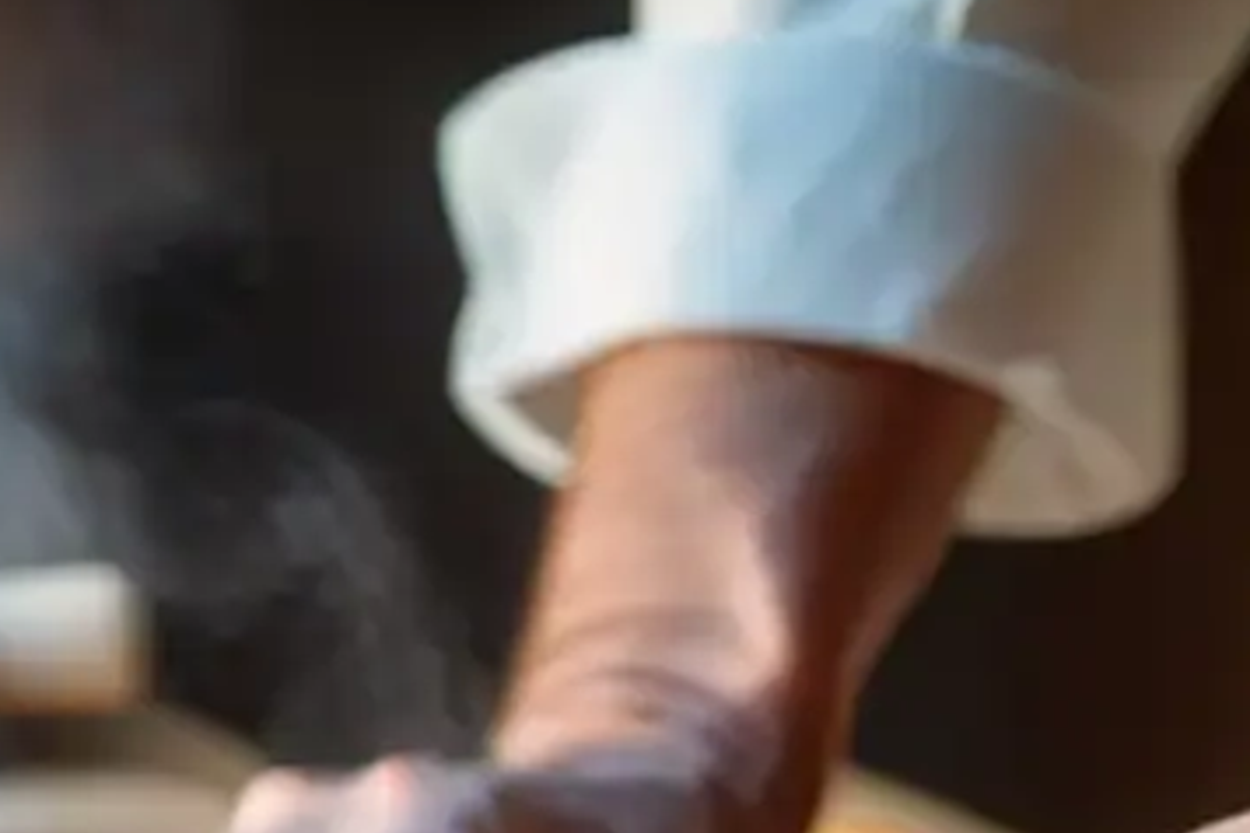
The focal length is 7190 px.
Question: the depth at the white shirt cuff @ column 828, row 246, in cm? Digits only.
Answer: 141.6

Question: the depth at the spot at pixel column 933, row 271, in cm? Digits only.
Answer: 141.5

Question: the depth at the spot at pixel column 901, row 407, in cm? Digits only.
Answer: 144.9

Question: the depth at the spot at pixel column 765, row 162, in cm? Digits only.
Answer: 141.8

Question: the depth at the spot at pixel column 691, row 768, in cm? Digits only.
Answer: 137.7

